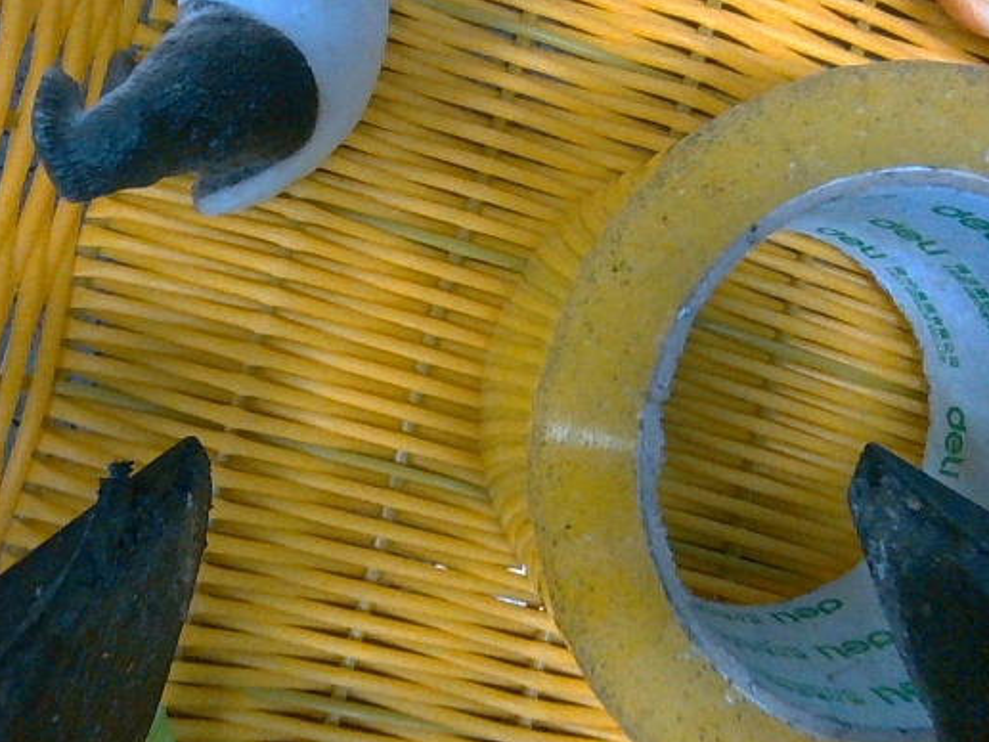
How far does the hand need to go straight ahead to be even with the tape at (923, 167) (centimetres)? A rough figure will do. Say it as you would aloud.
two centimetres

Move the end effector until it points at the tape at (923, 167) — how far in each direction, sideways and vertical (centimetres)? A rough figure will do. Say it as you would aloud.
right: five centimetres / up: three centimetres

